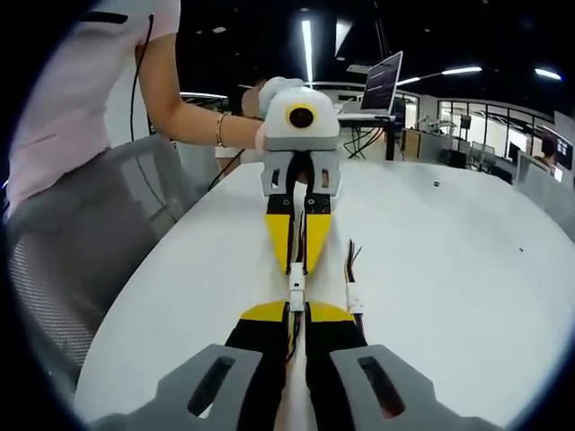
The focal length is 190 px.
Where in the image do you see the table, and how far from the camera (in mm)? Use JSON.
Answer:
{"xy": [448, 269], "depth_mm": 152}

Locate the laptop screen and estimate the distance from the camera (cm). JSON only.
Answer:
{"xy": [383, 80], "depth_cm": 48.2}

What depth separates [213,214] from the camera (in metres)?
0.29

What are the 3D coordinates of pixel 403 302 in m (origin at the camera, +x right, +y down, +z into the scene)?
(0.095, 0.071, 0.133)

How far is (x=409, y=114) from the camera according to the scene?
14.017 ft

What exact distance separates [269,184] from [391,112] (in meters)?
0.51

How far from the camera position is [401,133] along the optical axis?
158.95 inches

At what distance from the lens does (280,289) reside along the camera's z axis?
160 mm

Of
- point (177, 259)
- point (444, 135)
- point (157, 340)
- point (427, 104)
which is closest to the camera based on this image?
point (157, 340)

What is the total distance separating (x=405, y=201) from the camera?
29.7 cm

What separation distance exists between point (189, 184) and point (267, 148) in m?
0.25

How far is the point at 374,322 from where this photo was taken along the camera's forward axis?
122 millimetres

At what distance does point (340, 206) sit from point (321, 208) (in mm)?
129

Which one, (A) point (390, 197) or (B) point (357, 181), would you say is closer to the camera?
(A) point (390, 197)

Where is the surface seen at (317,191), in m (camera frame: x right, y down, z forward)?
(0.023, -0.026, 0.179)

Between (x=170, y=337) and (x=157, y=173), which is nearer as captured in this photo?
(x=170, y=337)

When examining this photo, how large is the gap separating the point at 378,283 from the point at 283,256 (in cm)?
9.1

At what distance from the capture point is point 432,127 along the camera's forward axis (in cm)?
350.2

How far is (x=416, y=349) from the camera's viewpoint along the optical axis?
0.304ft
